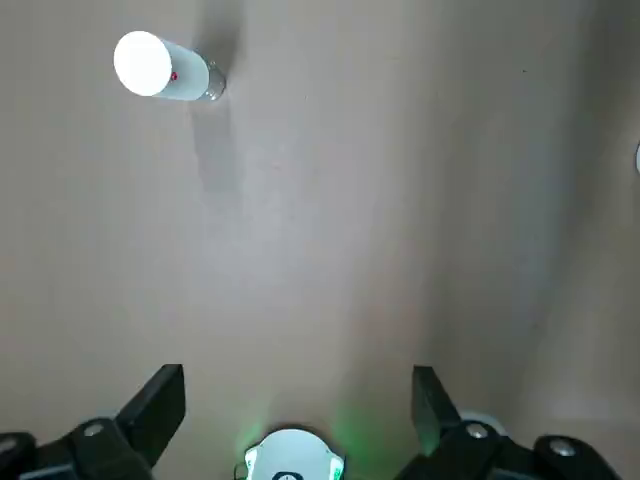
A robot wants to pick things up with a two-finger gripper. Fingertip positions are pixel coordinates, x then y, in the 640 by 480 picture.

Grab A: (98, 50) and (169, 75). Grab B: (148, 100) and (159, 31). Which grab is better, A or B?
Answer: B

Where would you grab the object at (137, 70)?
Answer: [[152, 106], [162, 28]]

